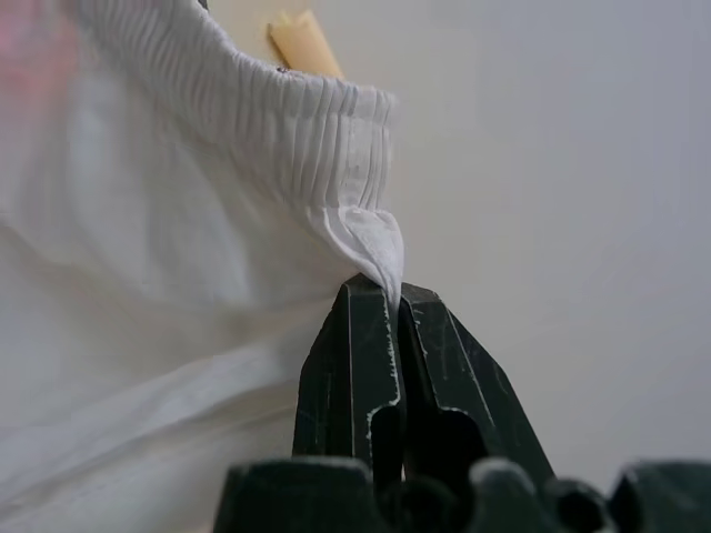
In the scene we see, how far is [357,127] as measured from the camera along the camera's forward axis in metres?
0.088

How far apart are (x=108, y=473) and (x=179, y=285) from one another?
45 millimetres

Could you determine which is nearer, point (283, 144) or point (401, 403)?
point (401, 403)

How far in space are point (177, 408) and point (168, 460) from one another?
0.039ft

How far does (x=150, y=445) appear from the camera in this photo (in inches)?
3.83

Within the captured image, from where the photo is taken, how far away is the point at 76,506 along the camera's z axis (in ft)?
0.324

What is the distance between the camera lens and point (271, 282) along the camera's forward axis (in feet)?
0.334

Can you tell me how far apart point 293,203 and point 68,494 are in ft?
0.280

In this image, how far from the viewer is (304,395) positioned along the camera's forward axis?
6.5cm

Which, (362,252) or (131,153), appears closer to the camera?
(362,252)

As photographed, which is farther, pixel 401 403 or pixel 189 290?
pixel 189 290

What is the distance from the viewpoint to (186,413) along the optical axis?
0.314 feet

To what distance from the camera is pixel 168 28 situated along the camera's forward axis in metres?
0.102

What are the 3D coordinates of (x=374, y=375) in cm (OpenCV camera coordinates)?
(0.3, 1.6, 6.3)

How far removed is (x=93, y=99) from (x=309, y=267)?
0.280 ft

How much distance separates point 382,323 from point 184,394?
0.053 meters

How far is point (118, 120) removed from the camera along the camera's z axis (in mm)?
120

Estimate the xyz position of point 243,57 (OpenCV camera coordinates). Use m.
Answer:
(-0.022, -0.042, 0.088)

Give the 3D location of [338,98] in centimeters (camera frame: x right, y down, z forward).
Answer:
(-0.3, -3.2, 8.5)

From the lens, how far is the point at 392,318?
0.247ft
